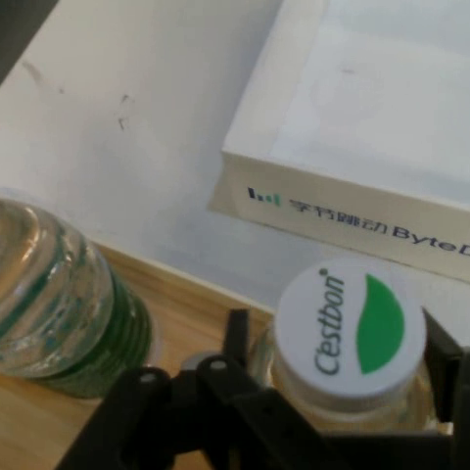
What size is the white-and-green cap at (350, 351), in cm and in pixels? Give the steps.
True size ≈ 3.9 cm
Edge pixels: (350, 258), (350, 411)
Apparent size = 411 − 258 = 153 px
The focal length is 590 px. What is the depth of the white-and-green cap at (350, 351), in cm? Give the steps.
Distance = focal length × true size / apparent size = 590 × 3.9 / 153 = 15.0 cm
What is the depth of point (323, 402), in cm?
13.6
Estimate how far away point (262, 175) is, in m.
0.292
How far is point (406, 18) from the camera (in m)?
0.389
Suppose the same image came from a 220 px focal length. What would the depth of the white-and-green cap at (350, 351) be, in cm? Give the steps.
Distance = focal length × true size / apparent size = 220 × 3.9 / 153 = 5.6 cm
